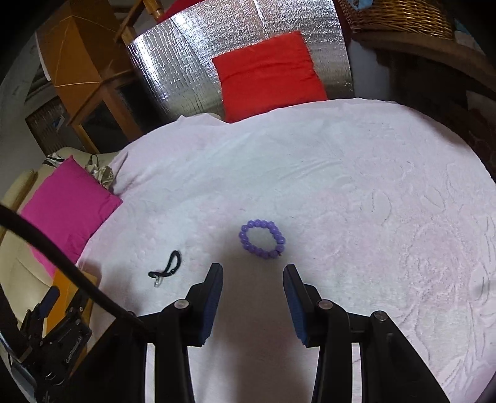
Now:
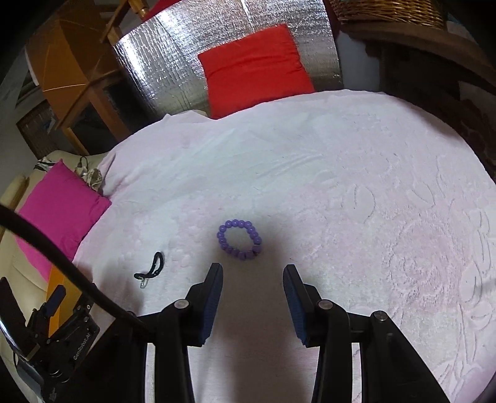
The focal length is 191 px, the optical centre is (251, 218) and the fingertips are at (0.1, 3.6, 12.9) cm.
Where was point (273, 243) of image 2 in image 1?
[296, 243]
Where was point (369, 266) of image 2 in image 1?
[387, 266]
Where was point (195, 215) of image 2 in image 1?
[214, 215]
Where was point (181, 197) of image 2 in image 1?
[199, 197]
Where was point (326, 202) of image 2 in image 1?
[346, 205]
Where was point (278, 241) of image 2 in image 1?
[301, 241]
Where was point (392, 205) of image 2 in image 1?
[407, 209]
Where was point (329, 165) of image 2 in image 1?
[347, 170]
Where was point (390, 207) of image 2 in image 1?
[405, 211]
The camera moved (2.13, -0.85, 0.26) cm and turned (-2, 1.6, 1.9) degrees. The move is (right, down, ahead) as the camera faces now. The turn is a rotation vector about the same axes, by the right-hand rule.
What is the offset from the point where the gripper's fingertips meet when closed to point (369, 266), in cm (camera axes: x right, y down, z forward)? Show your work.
Match in image 1: (387, 266)
Lens distortion: too large to triangulate
Depth ≈ 15.9 cm
Right of the camera ≈ 11.7 cm
Down from the camera ≈ 4.8 cm
From the fingertips = (right, down, depth) - fingertips = (11.7, 4.8, 15.9) - (0.1, 3.6, 12.9) = (11.6, 1.2, 3.0) cm
Between the fingers? no
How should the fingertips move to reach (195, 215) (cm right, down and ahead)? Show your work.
Match in image 1: (214, 215)
Lens distortion: too large to triangulate
Depth ≈ 28.2 cm
Right of the camera ≈ -8.5 cm
Down from the camera ≈ -0.4 cm
From the fingertips = (right, down, depth) - fingertips = (-8.5, -0.4, 28.2) - (0.1, 3.6, 12.9) = (-8.6, -4.0, 15.3) cm
Between the fingers? no
